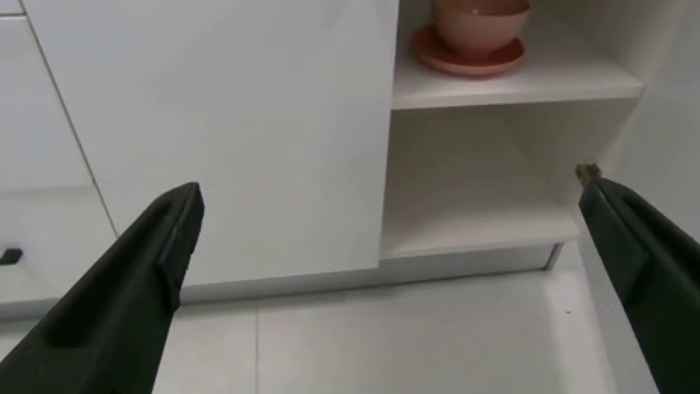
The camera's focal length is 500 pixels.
Give the depth of pixel [480, 227] relative to the camera. Answer in centimeters.
=> 85.7
which is nearer, pixel [557, 127] or pixel [239, 96]
=> pixel [239, 96]
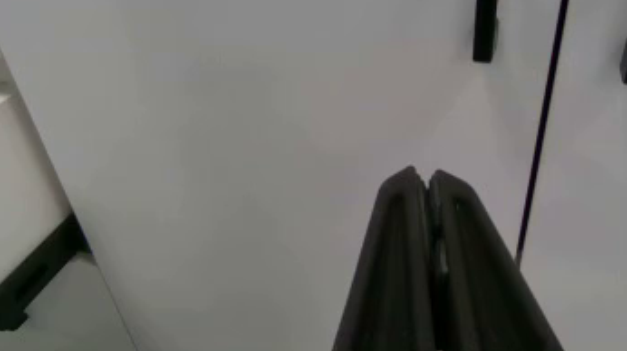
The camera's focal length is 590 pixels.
Give the depth of the white cabinet doors at pixel [352, 96] relative to the camera. Answer in centimeters.
=> 36.4
which is nearer, pixel [522, 62] or pixel [53, 210]
=> pixel [522, 62]
